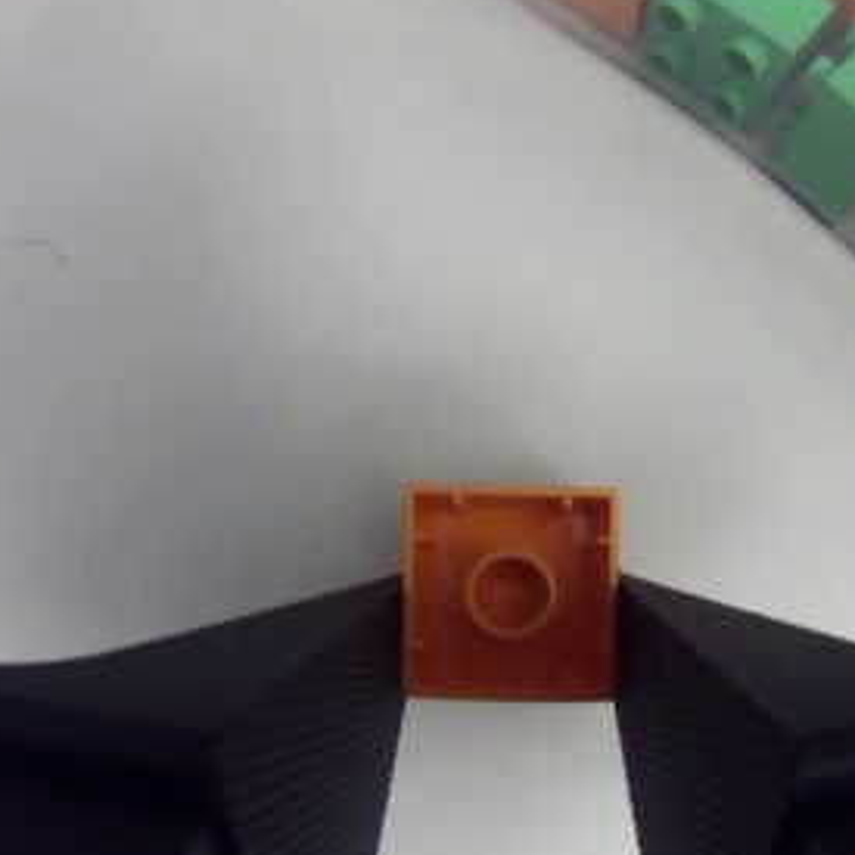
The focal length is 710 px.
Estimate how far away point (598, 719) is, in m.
0.115
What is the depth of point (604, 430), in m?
0.127
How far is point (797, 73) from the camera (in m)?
0.107
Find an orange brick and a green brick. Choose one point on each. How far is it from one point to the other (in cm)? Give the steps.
Orange brick: at (508, 548), depth ≈ 9.8 cm
Green brick: at (738, 20), depth ≈ 10.8 cm
Offset in the image plane ≈ 9.7 cm
Depth offset = 10.8 - 9.8 = 1.0 cm
Straight-line distance = √(offset in the image plane² + depth offset²) = √(9.7² + 1.0²) = 9.8 cm
